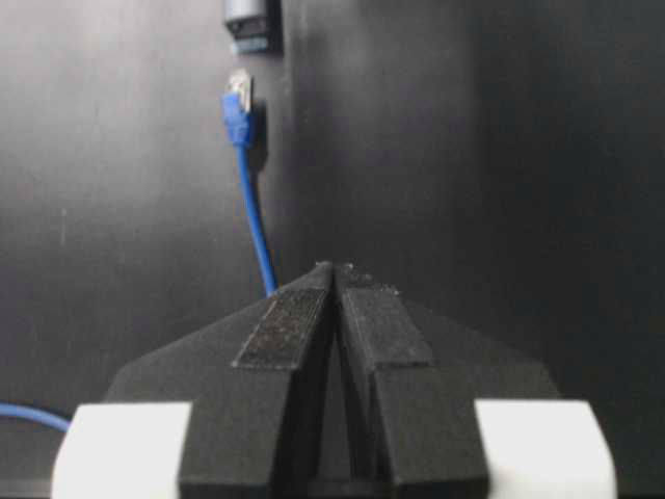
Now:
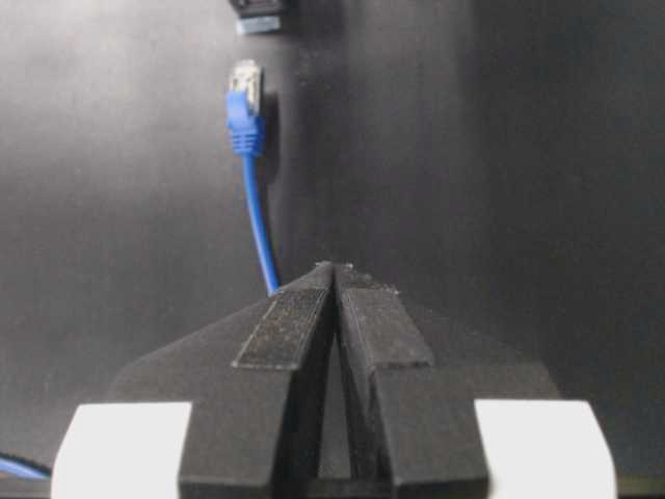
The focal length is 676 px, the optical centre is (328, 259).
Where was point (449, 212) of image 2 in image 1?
[410, 193]
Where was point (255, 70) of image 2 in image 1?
[246, 77]
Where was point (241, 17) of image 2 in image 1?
[235, 38]
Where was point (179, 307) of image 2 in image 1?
[181, 276]
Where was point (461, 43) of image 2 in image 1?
[418, 57]
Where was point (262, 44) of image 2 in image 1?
[252, 60]
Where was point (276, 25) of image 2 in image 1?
[264, 45]
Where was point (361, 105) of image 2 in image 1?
[335, 108]
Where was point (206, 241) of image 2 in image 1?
[204, 221]
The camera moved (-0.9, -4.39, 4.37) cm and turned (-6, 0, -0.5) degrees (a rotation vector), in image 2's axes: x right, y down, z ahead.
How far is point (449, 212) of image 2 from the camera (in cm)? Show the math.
Match in image 1: (410, 193)
Lens distortion: small
Without the rotation = (410, 193) rotated by (6, 0, 0.5) degrees = (412, 121)
Parallax in y = 121 - 212 = -91 px
Pixels from centre = 121 - 259 = -138 px
Depth = (focal length × move down - pixels from centre × move ahead) / parallax = (676 × (-4.39) - (-138) × 4.37) / (-91) = (-2967.64 - (-603.06)) / (-91) = -2364.58 / (-91) = 26.0 cm
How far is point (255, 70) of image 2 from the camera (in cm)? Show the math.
Match in image 1: (246, 77)
Lens distortion: small
Without the rotation = (246, 77) rotated by (6, 0, 0.5) degrees = (245, -2)
Parallax in y = -2 - 70 = -72 px
Pixels from centre = -2 - 259 = -261 px
Depth = (focal length × move down - pixels from centre × move ahead) / parallax = (676 × (-4.39) - (-261) × 4.37) / (-72) = (-2967.64 - (-1140.57)) / (-72) = -1827.07 / (-72) = 25.4 cm
